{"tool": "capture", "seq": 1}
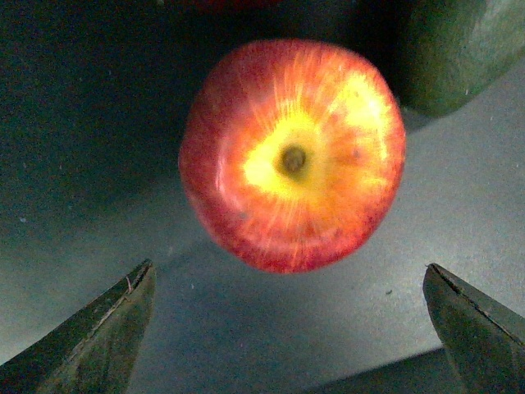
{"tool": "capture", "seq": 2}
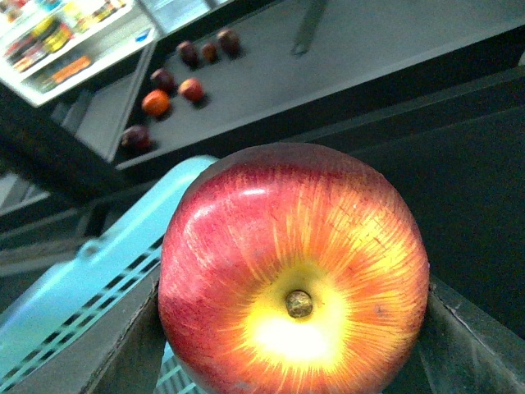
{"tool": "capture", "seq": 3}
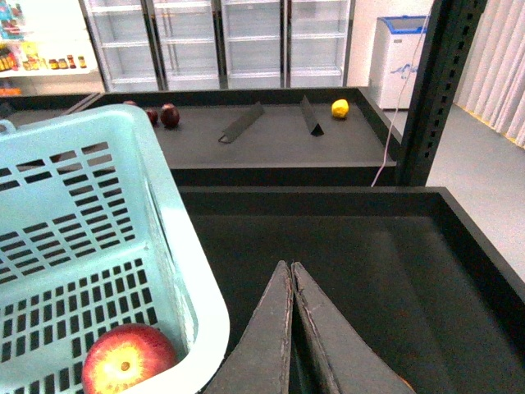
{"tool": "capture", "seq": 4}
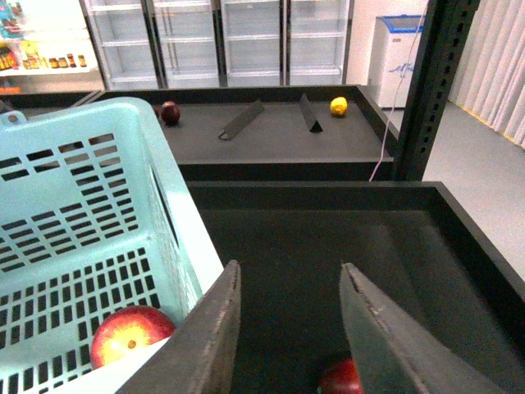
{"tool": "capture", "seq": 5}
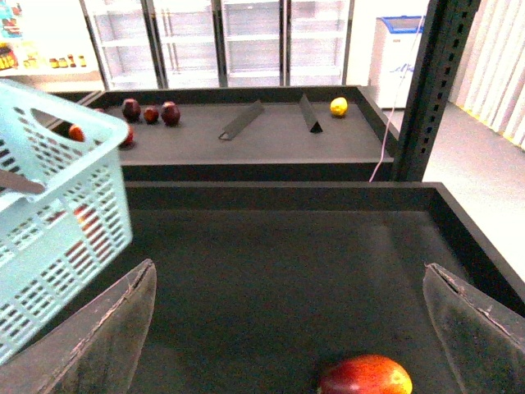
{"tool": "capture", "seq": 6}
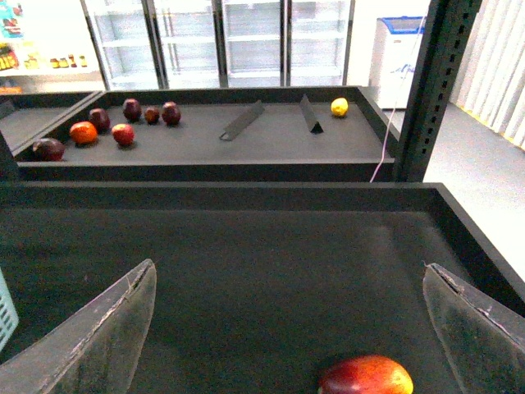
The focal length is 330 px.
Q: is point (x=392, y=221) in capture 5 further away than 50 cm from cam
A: yep
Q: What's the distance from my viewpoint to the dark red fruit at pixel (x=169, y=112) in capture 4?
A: 127.1 cm
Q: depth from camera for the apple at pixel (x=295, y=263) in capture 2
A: 6.9 cm
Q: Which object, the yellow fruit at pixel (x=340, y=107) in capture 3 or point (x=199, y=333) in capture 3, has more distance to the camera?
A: the yellow fruit at pixel (x=340, y=107) in capture 3
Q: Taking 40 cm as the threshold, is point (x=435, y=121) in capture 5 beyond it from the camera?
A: yep
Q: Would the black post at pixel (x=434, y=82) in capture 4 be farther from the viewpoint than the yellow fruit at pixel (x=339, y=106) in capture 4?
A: nope
